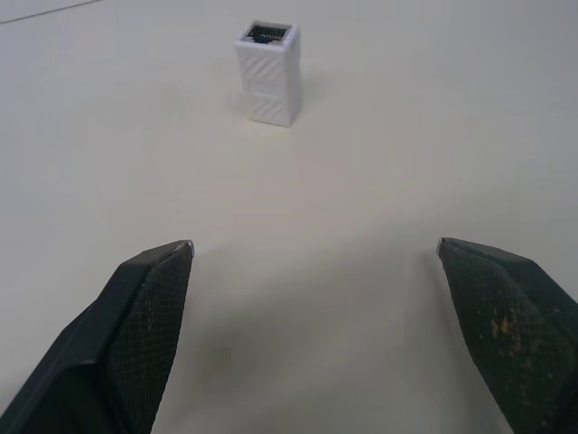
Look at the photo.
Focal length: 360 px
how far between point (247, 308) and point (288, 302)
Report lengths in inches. 0.5 inches.
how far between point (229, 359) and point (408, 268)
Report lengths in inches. 2.2 inches.
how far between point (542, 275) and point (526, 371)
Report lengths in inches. 0.7 inches.
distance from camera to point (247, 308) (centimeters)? 9.7 centimeters.
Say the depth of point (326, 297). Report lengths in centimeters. 10.2 centimeters.
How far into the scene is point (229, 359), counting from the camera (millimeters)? 89 millimeters.
